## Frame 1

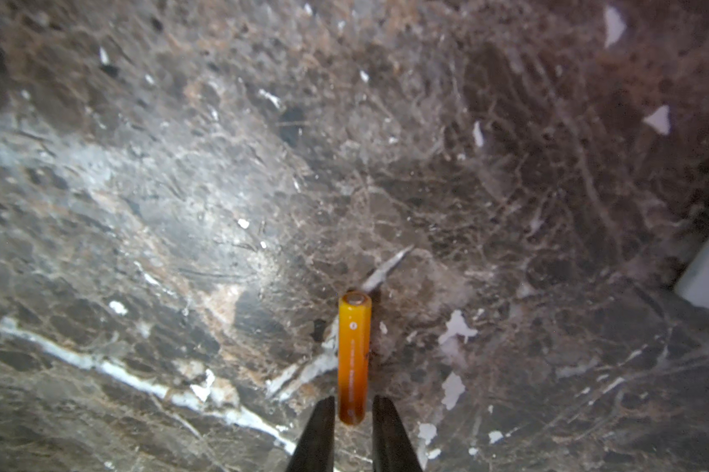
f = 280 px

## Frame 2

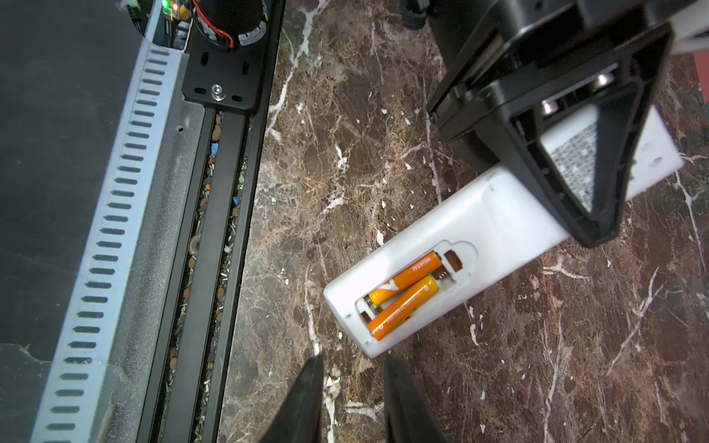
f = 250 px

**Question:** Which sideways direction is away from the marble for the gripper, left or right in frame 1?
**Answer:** right

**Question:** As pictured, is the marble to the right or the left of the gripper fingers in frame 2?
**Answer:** right

